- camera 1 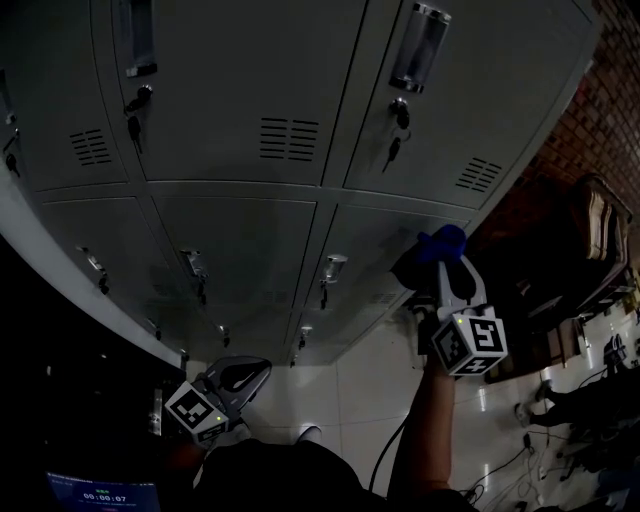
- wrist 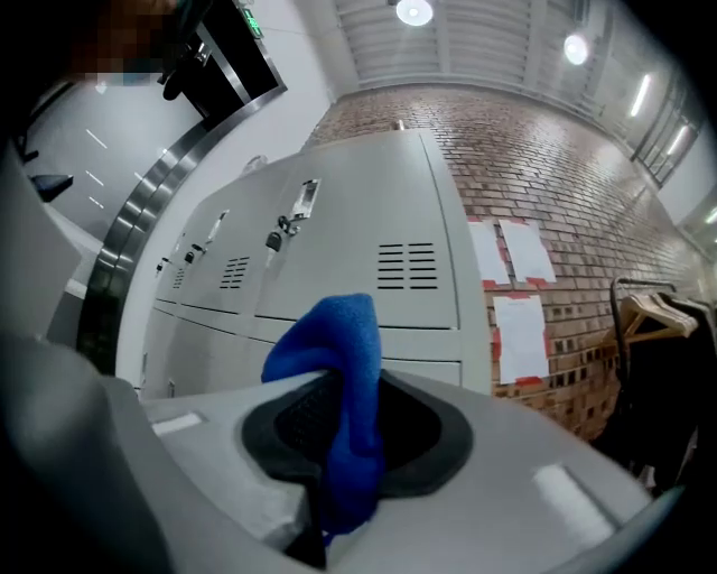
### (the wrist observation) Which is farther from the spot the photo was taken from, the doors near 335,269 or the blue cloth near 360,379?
The doors.

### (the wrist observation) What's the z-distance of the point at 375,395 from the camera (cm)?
7.4 centimeters.

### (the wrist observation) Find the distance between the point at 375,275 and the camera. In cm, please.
19.9 centimeters.

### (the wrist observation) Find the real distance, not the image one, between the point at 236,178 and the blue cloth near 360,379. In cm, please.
73.2 centimeters.

